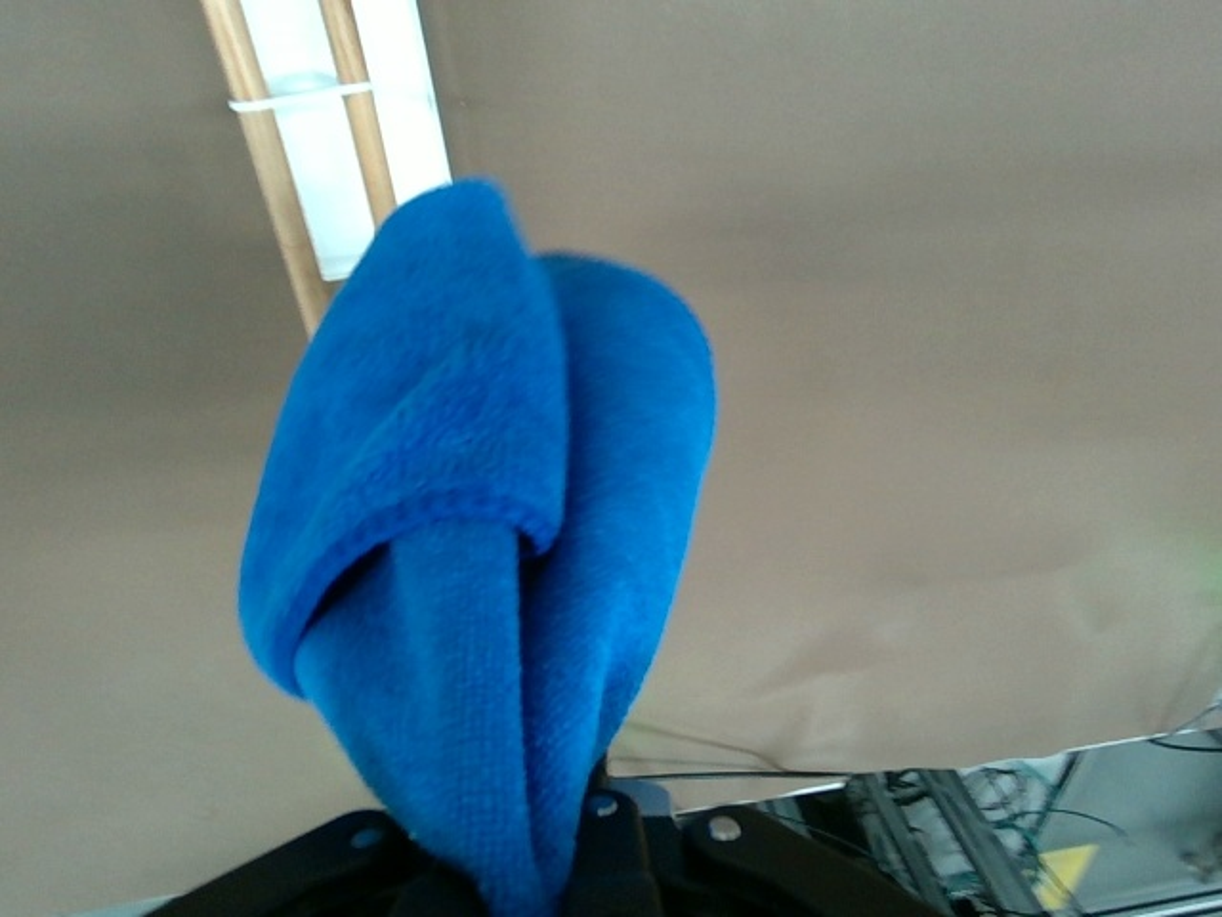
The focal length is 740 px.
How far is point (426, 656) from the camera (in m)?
0.11
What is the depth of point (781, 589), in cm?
71.5
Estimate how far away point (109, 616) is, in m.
0.59
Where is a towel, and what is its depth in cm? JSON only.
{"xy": [476, 575], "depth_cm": 11.2}
